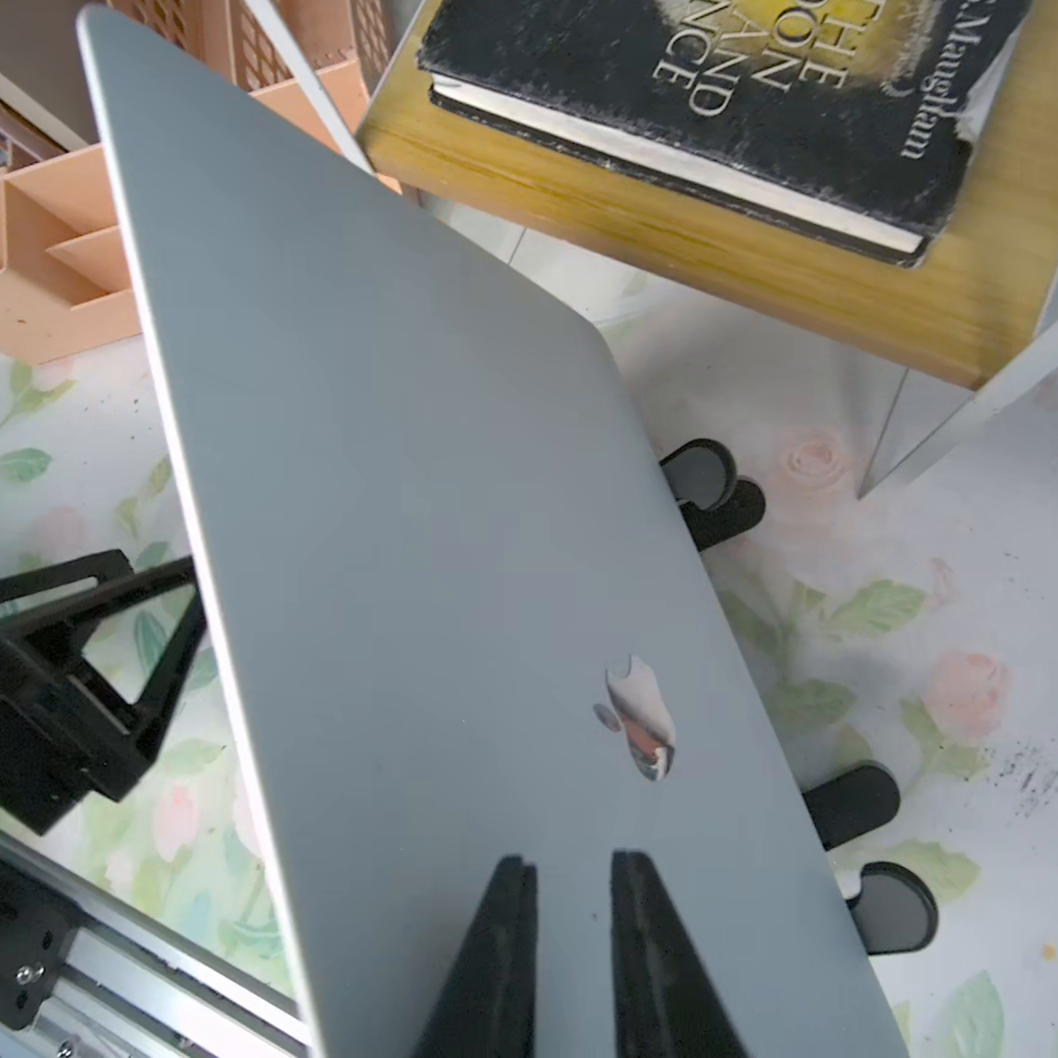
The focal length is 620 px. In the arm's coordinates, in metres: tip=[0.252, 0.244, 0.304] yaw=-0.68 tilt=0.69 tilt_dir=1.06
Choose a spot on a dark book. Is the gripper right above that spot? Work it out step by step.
Dark book: at (784, 85)
Spot straight below the gripper: (576, 846)
Error right in the picture ≈ 0.072 m
Error up in the picture ≈ 0.237 m
Picture right, in the arm's axes = (cos(yaw), sin(yaw)) = (cos(-0.68), sin(-0.68)) = (0.778, -0.629)
Picture up, in the arm's axes = (-sin(yaw), cos(yaw)) = (0.629, 0.778)
Move = error right × picture right + error up × picture up = 0.072 × (0.778, -0.629) + 0.237 × (0.629, 0.778) = (0.205, 0.139) m
Target = tip + move = (0.252, 0.244) + (0.205, 0.139) = (0.457, 0.383) m
Distance to move = √(0.205² + 0.139²) = 0.248 m
Lined up (within 0.02 m)? 0.248 ≥ 0.02, so no
